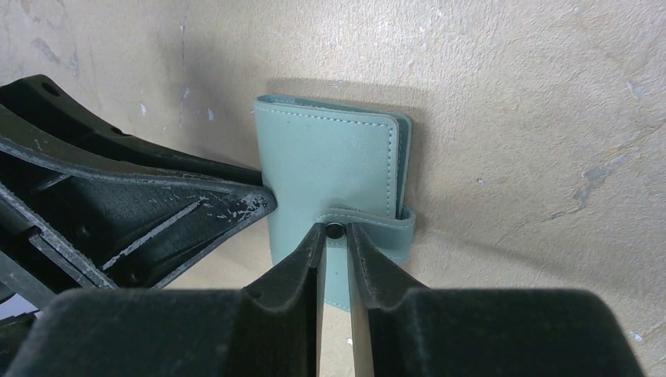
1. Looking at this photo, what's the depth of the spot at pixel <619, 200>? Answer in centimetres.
11.0 centimetres
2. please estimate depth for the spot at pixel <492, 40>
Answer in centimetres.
11.1 centimetres
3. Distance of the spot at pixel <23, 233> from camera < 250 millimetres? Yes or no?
yes
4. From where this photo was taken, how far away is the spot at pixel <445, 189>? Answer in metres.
0.141 metres
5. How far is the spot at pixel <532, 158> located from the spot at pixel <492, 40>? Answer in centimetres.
4.3 centimetres
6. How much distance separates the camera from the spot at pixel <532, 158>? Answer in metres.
0.119 metres
